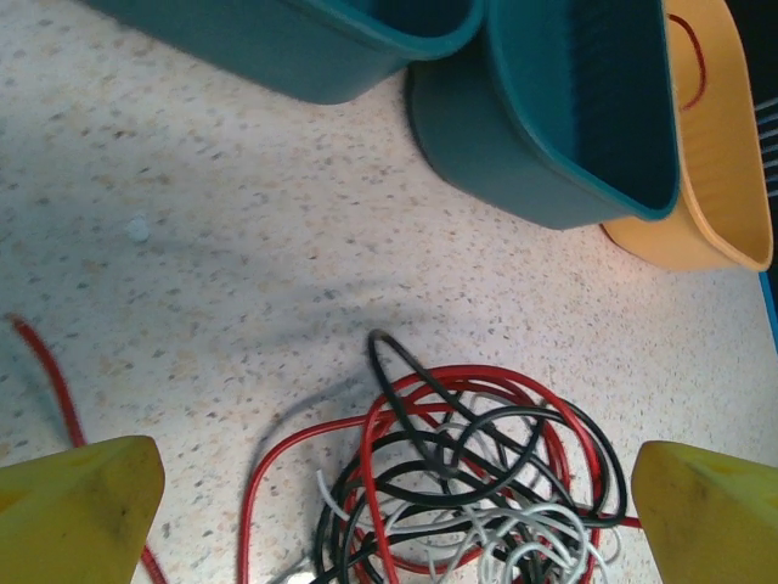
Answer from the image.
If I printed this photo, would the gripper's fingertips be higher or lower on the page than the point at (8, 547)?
Higher
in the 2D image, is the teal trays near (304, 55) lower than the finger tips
No
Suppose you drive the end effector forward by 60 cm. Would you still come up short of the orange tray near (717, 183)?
No
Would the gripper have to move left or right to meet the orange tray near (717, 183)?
right
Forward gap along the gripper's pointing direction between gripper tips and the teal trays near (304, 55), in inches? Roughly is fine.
4
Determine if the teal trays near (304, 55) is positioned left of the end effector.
Yes
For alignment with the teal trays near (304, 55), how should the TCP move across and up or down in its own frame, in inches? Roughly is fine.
1 left, 3 up
